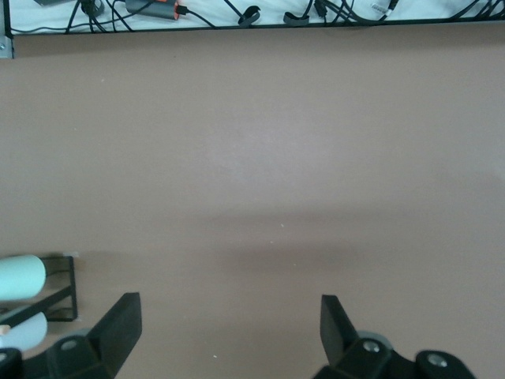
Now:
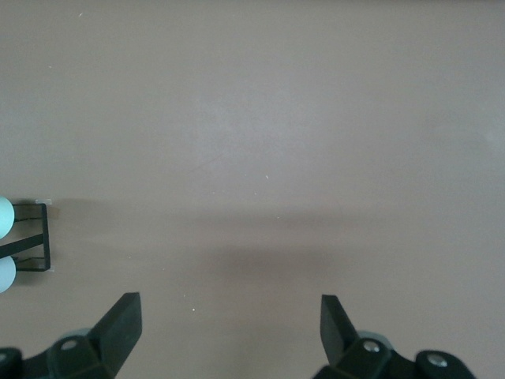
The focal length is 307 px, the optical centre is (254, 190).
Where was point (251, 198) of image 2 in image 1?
[267, 245]
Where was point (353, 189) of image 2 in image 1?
[367, 232]
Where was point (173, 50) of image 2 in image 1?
[187, 108]
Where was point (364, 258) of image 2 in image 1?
[382, 300]
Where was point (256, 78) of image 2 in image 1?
[267, 130]
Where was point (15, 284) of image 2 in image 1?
[45, 334]
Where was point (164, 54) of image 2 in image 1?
[179, 112]
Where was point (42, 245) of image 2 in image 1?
[70, 297]
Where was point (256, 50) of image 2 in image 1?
[265, 103]
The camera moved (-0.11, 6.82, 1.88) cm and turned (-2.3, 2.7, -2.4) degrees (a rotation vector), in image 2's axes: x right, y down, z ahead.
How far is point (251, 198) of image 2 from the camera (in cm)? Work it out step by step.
In image 1: (267, 245)
Lens distortion: small
With the camera's turn undone = (267, 245) rotated by (2.3, -2.7, 2.4) degrees = (250, 233)
Parallax in y = 233 - 198 = 35 px
Pixels from centre = 233 - 190 = 43 px
Depth = (focal length * move down - pixels from centre * move ahead) / parallax = (307 * 6.82 - 43 * 1.88) / 35 = (2093.74 - 80.84) / 35 = 2012.9 / 35 = 57.5 cm
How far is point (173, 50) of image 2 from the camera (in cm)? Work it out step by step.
In image 1: (187, 108)
Lens distortion: small
With the camera's turn undone = (187, 108) rotated by (2.3, -2.7, 2.4) degrees = (175, 91)
Parallax in y = 91 - 50 = 41 px
Pixels from centre = 91 - 190 = -99 px
Depth = (focal length * move down - pixels from centre * move ahead) / parallax = (307 * 6.82 - (-99) * 1.88) / 41 = (2093.74 - (-186.12)) / 41 = 2279.86 / 41 = 55.6 cm
